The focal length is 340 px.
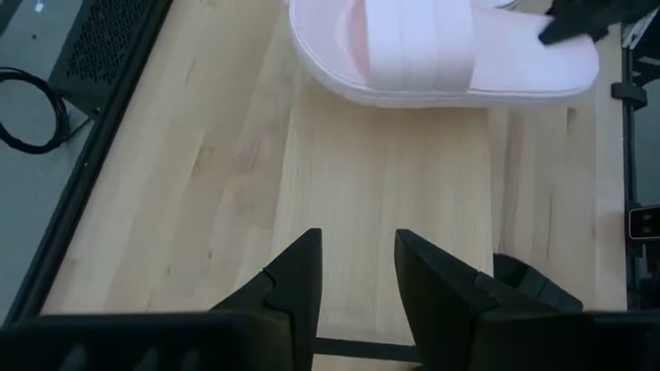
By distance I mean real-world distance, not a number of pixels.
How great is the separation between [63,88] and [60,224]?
0.53m

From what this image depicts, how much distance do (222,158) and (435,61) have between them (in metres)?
0.31

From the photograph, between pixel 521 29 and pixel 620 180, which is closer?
pixel 521 29

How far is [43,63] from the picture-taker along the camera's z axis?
4.608 ft

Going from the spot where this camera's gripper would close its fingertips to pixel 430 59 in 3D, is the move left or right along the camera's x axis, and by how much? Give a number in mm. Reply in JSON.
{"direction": "right", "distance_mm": 59}

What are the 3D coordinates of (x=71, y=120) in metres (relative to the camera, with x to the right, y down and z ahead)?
(-1.035, -0.273, 1.307)

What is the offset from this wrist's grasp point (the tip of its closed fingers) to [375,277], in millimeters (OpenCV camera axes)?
(26, 56, 171)

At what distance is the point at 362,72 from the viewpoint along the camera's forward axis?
9.97 inches

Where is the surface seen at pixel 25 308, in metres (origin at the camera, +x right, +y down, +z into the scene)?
(-0.345, 0.134, 0.370)

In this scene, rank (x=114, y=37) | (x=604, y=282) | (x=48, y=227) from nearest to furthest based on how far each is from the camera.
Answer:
(x=48, y=227) < (x=604, y=282) < (x=114, y=37)

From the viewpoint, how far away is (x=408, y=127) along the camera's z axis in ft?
1.04

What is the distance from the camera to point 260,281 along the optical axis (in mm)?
70

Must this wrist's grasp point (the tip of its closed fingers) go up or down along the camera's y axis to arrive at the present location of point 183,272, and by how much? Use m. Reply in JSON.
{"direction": "down", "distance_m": 0.084}

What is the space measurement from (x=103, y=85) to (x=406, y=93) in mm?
785

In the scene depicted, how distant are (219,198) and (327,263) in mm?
218

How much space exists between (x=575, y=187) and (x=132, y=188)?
2.042 feet

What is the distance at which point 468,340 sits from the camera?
63mm

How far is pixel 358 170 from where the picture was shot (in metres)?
0.30

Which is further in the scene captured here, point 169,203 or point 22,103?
point 22,103

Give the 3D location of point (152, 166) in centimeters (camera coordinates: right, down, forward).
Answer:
(-23.8, -3.0, 43.6)

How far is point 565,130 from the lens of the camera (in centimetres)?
51.3

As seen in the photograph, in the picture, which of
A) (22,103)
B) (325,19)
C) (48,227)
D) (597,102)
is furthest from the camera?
(22,103)

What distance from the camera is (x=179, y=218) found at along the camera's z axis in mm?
423

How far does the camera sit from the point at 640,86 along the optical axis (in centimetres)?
54.6

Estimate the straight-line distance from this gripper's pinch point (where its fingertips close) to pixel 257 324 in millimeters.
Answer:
72

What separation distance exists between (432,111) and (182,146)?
1.066 ft

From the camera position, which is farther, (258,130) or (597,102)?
(597,102)
